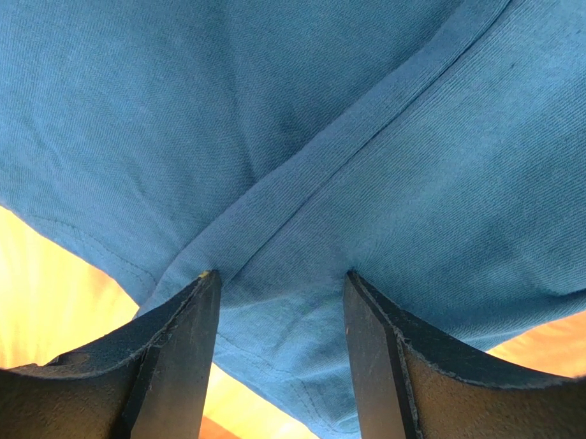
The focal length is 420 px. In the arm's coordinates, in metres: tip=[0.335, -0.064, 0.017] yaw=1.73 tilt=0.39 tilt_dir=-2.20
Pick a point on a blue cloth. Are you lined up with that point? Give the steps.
Blue cloth: pixel (430, 144)
Going straight down, the gripper lands at: (283, 282)
Error right in the picture ≈ 0.040 m
Error up in the picture ≈ 0.055 m
Picture right, in the arm's axes = (cos(yaw), sin(yaw)) = (cos(1.73), sin(1.73)) = (-0.159, 0.987)
Picture up, in the arm's axes = (-sin(yaw), cos(yaw)) = (-0.987, -0.159)
Move = error right · picture right + error up · picture up = 0.040 · (-0.159, 0.987) + 0.055 · (-0.987, -0.159) = (-0.061, 0.031) m
Goal = tip + move = (0.335, -0.064) + (-0.061, 0.031) = (0.274, -0.033) m
Distance to move = √((-0.061)² + 0.031²) = 0.068 m
Lined up (within 0.02 m)? 0.068 ≥ 0.02, so no
